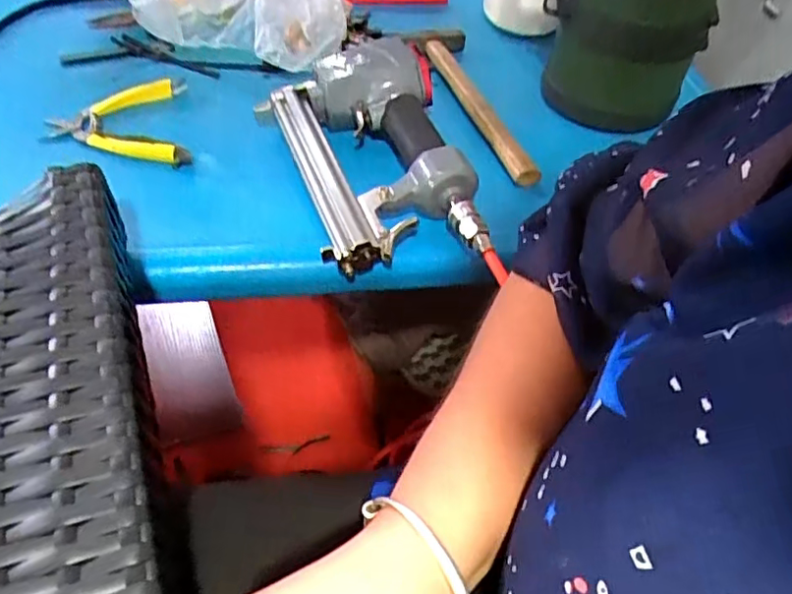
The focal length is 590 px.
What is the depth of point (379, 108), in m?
0.482
